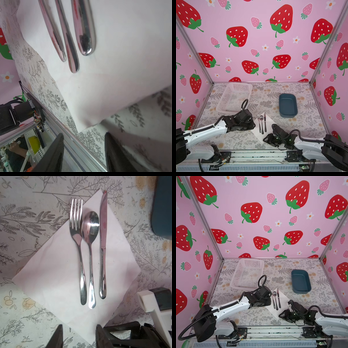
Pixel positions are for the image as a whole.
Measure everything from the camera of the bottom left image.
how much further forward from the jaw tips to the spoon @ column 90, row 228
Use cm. About 11.7cm.
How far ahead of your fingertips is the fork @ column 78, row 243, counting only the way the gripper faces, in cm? About 11.3cm.
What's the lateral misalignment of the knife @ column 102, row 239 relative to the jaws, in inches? 1.8in right.
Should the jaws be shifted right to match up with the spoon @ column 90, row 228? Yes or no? Yes.
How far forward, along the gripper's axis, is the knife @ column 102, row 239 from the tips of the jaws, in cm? About 13.5cm.
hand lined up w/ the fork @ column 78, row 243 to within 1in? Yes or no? No.
